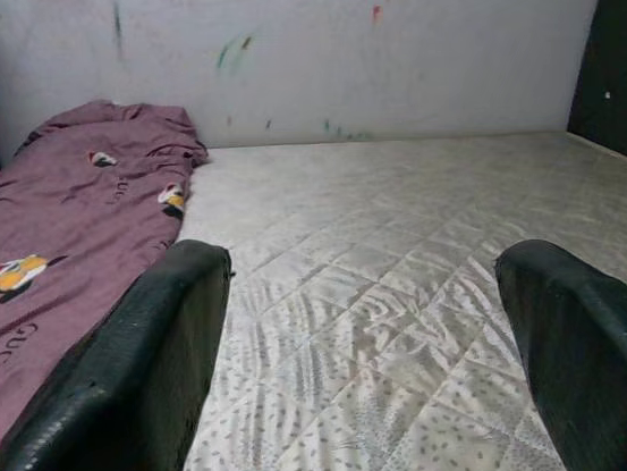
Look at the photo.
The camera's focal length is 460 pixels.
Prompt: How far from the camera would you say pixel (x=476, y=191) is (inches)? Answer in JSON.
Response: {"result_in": 43.0}

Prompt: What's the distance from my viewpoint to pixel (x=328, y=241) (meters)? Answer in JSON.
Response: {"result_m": 0.881}

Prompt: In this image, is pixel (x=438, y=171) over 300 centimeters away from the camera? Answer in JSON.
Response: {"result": false}

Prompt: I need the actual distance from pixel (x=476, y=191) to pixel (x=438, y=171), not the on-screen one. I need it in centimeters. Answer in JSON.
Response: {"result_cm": 14.1}

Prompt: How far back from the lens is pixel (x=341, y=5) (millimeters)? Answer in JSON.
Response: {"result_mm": 1283}

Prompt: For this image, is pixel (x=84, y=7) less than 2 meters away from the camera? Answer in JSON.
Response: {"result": true}

